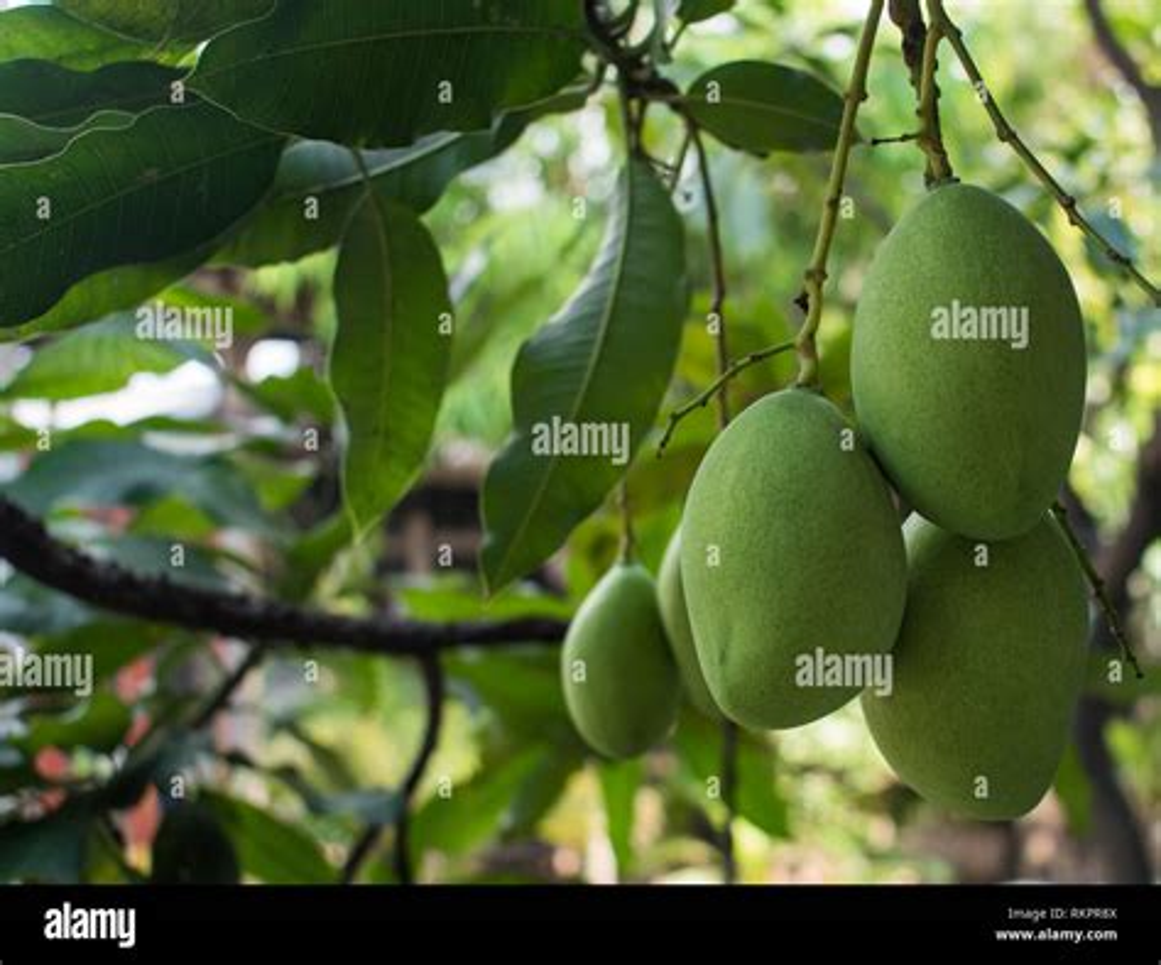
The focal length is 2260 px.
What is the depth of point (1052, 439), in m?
0.651
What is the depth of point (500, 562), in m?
0.831
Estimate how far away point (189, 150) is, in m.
0.761
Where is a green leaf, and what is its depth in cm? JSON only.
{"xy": [591, 383], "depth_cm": 84.0}
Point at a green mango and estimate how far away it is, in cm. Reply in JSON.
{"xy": [963, 375], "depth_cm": 64.2}
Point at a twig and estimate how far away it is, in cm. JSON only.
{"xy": [716, 273], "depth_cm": 81.8}
